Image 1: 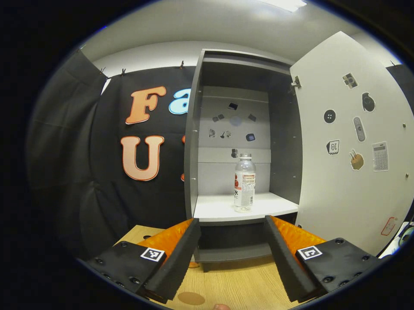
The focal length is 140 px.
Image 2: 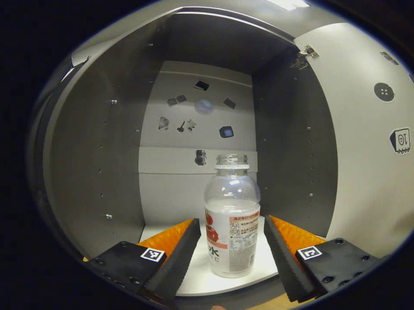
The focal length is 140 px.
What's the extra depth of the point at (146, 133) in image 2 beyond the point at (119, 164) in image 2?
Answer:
14.5cm
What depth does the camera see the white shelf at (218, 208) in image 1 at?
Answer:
42.1cm
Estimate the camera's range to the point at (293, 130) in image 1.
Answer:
43.0cm
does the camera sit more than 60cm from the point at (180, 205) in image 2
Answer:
No
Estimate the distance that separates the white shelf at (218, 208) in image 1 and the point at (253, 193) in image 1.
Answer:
13.0cm
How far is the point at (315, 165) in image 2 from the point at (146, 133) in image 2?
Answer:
41.8cm
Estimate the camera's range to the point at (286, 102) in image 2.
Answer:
29.9cm
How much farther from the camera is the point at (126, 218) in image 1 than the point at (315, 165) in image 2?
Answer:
60.8cm
